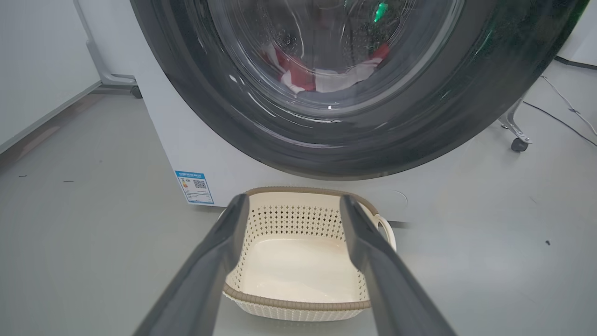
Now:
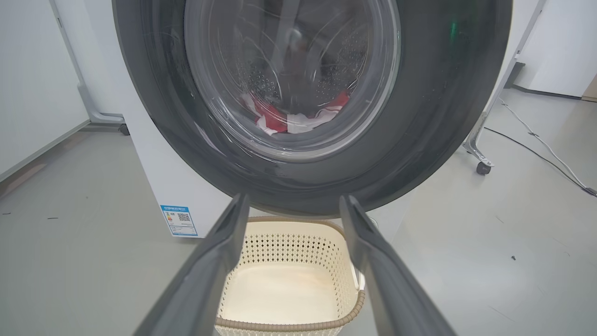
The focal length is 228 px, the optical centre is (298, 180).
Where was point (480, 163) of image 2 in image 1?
[517, 139]
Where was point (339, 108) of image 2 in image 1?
[379, 61]
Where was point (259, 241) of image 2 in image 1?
[278, 213]
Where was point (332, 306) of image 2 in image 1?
[354, 282]
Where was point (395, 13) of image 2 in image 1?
out of view
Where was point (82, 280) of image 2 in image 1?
[99, 244]
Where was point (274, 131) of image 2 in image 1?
[301, 89]
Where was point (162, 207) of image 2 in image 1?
[177, 173]
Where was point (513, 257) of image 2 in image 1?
[546, 242]
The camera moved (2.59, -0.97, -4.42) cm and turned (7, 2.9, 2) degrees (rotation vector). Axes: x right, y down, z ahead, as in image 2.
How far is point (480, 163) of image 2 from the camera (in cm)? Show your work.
Same point in image 1: (517, 139)
Lens distortion: too large to triangulate
Depth by eye ≈ 98.2 cm
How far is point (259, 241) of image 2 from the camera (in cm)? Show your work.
Same point in image 1: (278, 213)
Lens distortion: small
Corrected for the turn = (278, 213) rotated by (-7, -2.9, -2) degrees = (267, 243)
Disparity in x = 267 - 259 = 8 px, too small to triangulate
Depth by eye ≈ 52.3 cm
